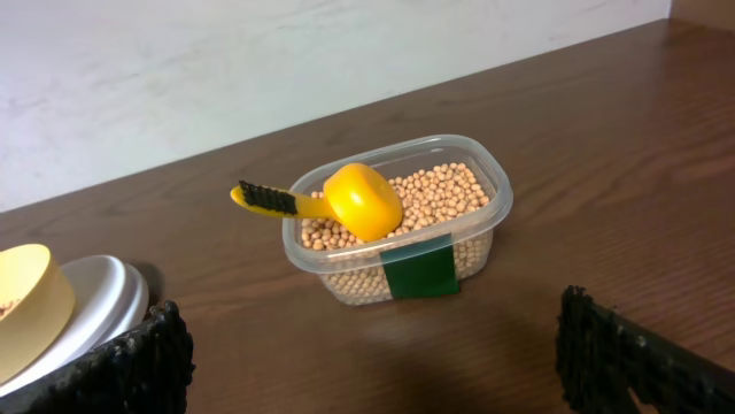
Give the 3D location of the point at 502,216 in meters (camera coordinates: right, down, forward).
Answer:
(0.086, 0.007, 0.230)

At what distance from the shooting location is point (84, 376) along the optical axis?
0.07 metres

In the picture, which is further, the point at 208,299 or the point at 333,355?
the point at 208,299

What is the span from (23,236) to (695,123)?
83.5 centimetres

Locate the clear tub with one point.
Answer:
(478, 255)

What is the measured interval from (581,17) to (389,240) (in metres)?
0.56

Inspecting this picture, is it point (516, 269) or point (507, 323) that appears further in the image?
point (516, 269)

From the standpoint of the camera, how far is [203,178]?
0.53 metres

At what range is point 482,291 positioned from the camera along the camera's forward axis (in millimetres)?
271

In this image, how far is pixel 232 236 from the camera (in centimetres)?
39.9

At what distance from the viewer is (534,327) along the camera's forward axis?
24.0 cm

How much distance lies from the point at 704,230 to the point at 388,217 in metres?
0.23

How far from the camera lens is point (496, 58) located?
1.917 feet

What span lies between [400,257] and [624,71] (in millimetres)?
452

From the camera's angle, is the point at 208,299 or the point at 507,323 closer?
the point at 507,323

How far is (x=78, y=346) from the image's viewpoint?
27.4 cm

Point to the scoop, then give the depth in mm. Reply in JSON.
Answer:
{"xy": [349, 198], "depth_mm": 261}

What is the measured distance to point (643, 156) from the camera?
0.34 m

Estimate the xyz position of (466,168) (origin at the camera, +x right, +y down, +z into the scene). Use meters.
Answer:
(0.082, -0.029, 0.296)
